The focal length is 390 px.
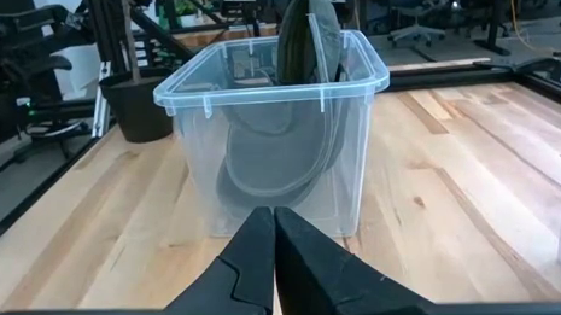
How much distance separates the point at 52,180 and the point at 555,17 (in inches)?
228.83

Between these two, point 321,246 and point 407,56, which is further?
point 407,56

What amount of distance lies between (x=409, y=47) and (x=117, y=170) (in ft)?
16.399

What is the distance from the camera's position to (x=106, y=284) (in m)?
0.326

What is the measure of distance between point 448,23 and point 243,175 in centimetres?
528.6

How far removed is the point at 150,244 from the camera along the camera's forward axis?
1.230 ft

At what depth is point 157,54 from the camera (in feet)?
2.678

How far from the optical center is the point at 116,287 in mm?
321

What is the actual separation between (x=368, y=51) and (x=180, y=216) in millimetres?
252

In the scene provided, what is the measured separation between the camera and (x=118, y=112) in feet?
1.940

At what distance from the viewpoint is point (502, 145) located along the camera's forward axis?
1.707ft

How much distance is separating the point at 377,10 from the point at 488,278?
5090 mm

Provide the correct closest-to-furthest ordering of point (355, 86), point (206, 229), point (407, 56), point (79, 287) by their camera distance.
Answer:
point (355, 86) → point (79, 287) → point (206, 229) → point (407, 56)

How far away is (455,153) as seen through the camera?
505mm

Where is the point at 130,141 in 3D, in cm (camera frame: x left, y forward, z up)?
(24.2, 61.7, 2.6)

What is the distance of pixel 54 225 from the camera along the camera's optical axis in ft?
1.350

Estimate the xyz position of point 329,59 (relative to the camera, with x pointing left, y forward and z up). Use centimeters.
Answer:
(-4.3, 36.0, 8.8)

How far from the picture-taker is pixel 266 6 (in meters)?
0.535

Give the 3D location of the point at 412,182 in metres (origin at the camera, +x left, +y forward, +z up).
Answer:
(-0.144, 0.451, -0.028)

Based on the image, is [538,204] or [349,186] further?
[538,204]

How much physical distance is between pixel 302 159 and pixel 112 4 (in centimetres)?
50.1

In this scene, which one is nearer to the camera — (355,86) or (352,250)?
(355,86)

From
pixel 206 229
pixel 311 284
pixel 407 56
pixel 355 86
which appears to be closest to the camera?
pixel 311 284
